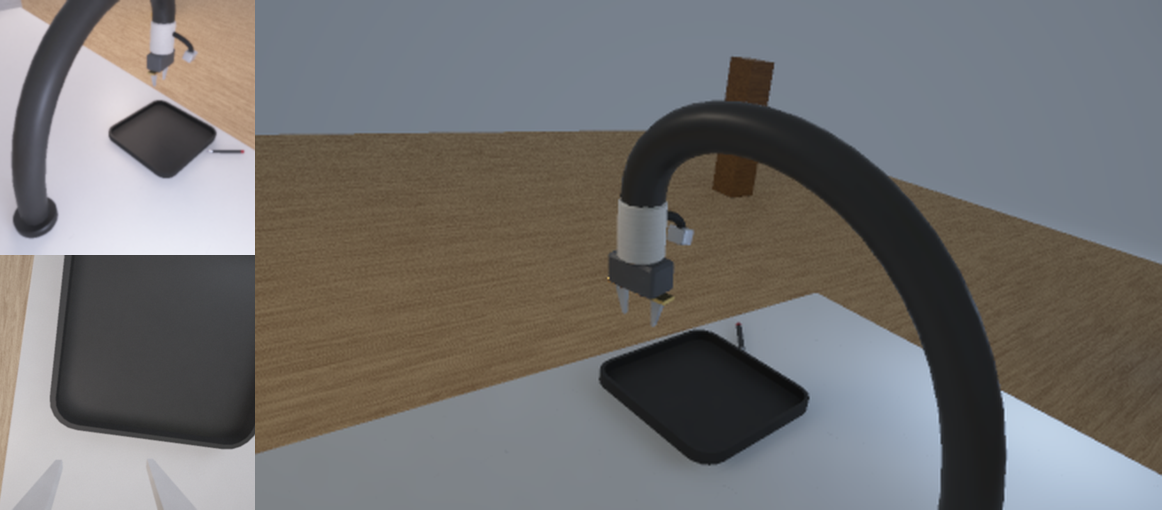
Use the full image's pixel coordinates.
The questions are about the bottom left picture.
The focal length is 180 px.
How far back from the lens is the tray near <176, 343>? -> Approximately 0.213 metres
depth check: the spot at <192, 263> vs the spot at <120, 463>, which is farther -> The spot at <120, 463>
Need depth of the spot at <85, 448> from the camera. -> Approximately 0.231 metres
Quick sanity check: the spot at <40, 406> more than 0.16 metres out from the camera? -> Yes
